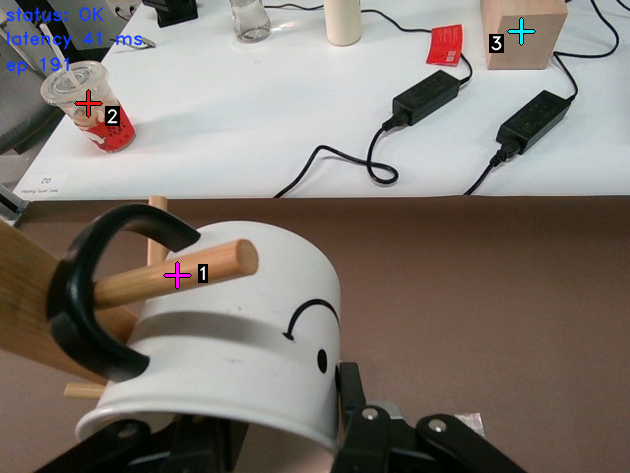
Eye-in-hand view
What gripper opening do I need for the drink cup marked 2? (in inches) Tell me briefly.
Around 3.4 inches across.
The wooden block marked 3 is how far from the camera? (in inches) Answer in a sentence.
It's about 23.6 inches away.
